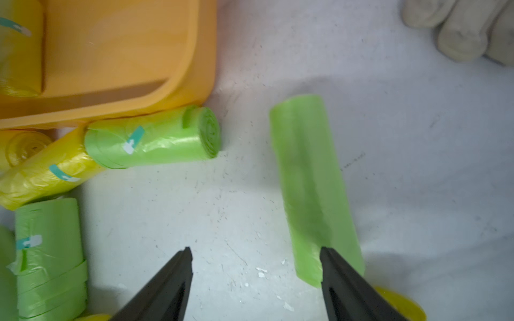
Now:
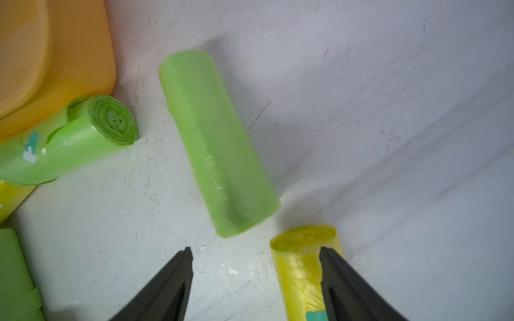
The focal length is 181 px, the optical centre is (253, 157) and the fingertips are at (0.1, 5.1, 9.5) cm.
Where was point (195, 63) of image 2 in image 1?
[311, 109]
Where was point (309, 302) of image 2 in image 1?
out of view
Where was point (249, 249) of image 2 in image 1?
[310, 290]
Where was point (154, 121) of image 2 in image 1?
[238, 139]
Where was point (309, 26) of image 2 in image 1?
[420, 92]
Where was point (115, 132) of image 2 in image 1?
[209, 144]
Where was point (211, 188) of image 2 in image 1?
[303, 229]
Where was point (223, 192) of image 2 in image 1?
[314, 236]
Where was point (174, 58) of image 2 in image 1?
[294, 101]
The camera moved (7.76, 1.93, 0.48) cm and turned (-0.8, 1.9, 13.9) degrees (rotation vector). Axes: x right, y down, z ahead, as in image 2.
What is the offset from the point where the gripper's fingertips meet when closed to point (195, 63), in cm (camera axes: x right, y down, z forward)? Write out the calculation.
Same point in image 1: (311, 109)
Lens distortion: small
Without the rotation = (311, 109) rotated by (0.8, -1.9, -13.9) degrees = (291, 95)
Disparity in x = 291 - 195 = 96 px
Pixels from centre = 291 - 253 = 38 px
Depth = (focal length · move right - pixels from centre · move ahead) / disparity = (181 · 7.76 - 38 · 0.48) / 96 = (1404.56 - 18.24) / 96 = 1386.32 / 96 = 14.4 cm
Right of the camera ≈ -4.7 cm
Down from the camera ≈ -7.0 cm
From the fingertips = (right, down, depth) - fingertips = (-4.7, -7.0, 14.4) - (0.1, 5.1, 9.5) = (-4.8, -12.1, 4.9) cm
Is that point where the fingertips would close? no
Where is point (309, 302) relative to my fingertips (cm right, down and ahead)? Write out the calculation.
Same point in image 1: out of view, so can't triangulate
Depth ≈ 11.5 cm
Right of the camera ≈ 3.6 cm
Down from the camera ≈ 8.7 cm
From the fingertips = (right, down, depth) - fingertips = (3.6, 8.7, 11.5) - (0.1, 5.1, 9.5) = (3.5, 3.6, 2.0) cm
Is that point where the fingertips would close? no
